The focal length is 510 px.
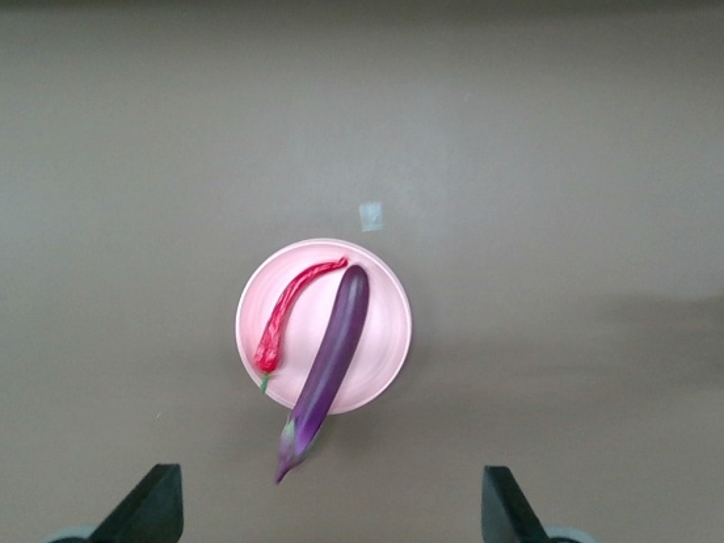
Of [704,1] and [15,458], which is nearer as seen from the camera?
[704,1]

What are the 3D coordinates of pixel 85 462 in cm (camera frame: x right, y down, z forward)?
(-33.9, 23.5, 61.7)

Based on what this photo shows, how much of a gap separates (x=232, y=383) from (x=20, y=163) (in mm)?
365

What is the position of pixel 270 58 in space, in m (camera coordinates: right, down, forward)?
(-0.105, -0.246, 0.593)

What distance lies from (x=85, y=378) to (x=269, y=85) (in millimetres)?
414

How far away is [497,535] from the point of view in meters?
0.13

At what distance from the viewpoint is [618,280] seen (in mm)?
586

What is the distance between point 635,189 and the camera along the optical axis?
58.3 cm

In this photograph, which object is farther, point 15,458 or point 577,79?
point 15,458

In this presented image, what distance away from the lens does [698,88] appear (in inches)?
22.71

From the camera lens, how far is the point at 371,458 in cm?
60.5

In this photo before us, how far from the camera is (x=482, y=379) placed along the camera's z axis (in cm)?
59.6

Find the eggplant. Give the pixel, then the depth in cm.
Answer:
(331, 358), 55.4 cm

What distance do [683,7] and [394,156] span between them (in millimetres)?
367

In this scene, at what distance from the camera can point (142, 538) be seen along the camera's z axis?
0.400ft

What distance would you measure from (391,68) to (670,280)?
1.332 ft

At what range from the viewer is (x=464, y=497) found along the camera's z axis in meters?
0.60
